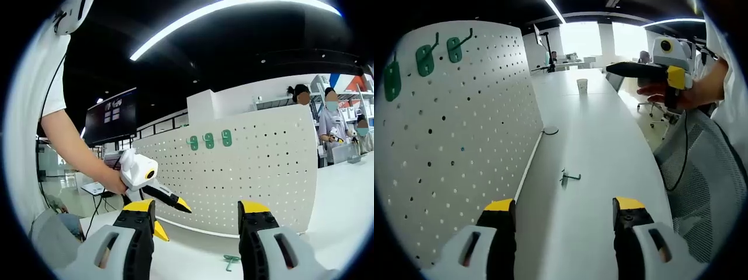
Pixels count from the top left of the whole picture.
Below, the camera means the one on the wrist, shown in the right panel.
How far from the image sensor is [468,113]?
5.39 inches

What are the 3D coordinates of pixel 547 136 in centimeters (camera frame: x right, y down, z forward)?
(-5.2, -2.0, 42.3)

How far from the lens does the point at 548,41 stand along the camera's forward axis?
1492 millimetres

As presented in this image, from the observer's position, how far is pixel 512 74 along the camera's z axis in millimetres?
238

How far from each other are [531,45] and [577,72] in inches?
165.53

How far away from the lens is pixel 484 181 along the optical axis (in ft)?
0.544

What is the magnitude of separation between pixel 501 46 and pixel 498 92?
11.3cm

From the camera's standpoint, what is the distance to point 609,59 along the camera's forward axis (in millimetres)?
4268

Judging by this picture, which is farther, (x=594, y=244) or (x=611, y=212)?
(x=611, y=212)

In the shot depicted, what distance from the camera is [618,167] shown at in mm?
281

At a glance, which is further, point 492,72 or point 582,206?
point 582,206

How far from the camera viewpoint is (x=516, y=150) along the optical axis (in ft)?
0.897

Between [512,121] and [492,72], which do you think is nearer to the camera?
[492,72]

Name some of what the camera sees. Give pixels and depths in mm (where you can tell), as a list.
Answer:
- mesh chair [700,175]
- white table [608,145]: 346 mm
- small green hook [566,176]: 280 mm
- pegboard [461,134]: 126 mm
- round grommet [550,131]: 440 mm
- paper cup [582,86]: 684 mm

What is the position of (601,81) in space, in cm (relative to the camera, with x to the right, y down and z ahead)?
(32.5, -52.9, 92.7)

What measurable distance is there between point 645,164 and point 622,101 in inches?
16.17

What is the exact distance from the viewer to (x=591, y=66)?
305.4 cm

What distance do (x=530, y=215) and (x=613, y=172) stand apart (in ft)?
0.703
